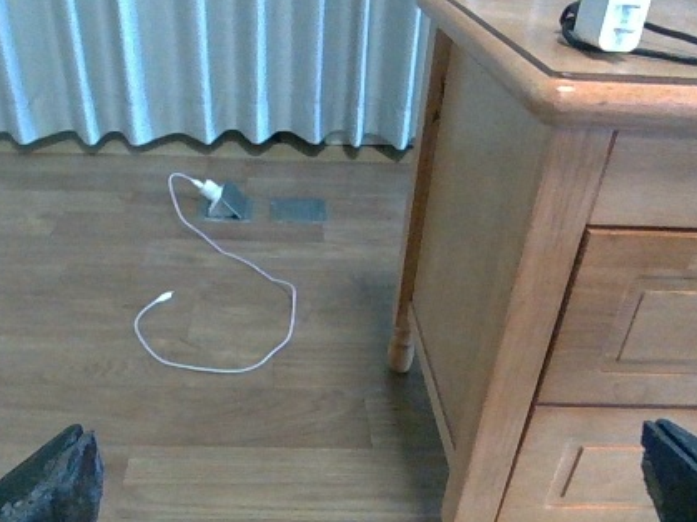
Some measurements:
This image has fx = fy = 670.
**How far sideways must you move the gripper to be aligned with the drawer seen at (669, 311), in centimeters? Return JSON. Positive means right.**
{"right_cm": 25.4}

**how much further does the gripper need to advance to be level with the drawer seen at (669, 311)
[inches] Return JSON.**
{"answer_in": 12.9}

